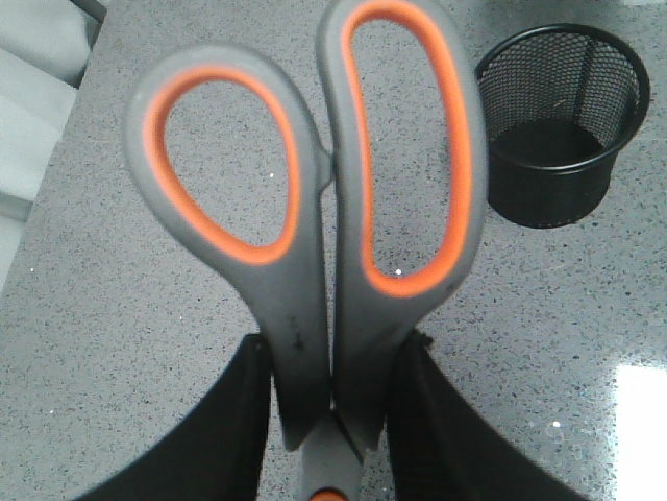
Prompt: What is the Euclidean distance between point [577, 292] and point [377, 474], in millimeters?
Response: 170 mm

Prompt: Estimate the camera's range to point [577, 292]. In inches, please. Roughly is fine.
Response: 13 in

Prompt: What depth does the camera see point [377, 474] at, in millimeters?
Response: 325 mm

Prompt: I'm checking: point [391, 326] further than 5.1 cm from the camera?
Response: Yes

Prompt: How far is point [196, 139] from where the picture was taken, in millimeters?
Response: 464 mm

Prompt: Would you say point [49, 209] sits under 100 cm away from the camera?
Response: Yes

